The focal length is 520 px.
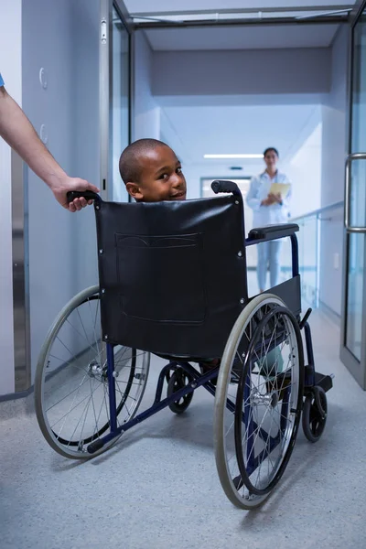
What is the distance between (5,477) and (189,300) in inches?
25.9

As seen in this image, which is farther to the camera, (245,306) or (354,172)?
(354,172)

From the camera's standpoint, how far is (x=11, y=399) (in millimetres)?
1734

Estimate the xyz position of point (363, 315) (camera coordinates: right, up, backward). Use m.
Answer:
(0.73, -0.16, -2.12)

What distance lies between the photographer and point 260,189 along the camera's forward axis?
4.64m

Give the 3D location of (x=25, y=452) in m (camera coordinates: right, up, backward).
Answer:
(-0.44, -0.50, -1.48)

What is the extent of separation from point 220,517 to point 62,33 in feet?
6.22

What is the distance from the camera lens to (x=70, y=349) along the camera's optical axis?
2.28 m

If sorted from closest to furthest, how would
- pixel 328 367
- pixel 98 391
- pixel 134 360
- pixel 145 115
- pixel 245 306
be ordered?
1. pixel 245 306
2. pixel 134 360
3. pixel 98 391
4. pixel 328 367
5. pixel 145 115

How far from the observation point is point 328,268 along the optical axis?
452 cm

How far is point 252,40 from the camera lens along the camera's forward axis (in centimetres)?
414

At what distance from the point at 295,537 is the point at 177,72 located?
410 centimetres

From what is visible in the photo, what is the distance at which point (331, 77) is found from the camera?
4.36m

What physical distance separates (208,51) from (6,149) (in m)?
3.18

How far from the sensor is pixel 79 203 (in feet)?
4.01

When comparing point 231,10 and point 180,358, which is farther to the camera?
point 231,10

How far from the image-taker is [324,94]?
447 centimetres

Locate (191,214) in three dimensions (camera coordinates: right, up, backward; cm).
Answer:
(2, 13, -114)

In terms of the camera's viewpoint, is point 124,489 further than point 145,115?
No

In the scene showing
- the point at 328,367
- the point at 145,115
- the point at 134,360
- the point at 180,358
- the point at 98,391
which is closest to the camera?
the point at 180,358

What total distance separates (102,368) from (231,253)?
0.57 metres

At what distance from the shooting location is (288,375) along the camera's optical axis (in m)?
1.42

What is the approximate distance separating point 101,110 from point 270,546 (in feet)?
5.55
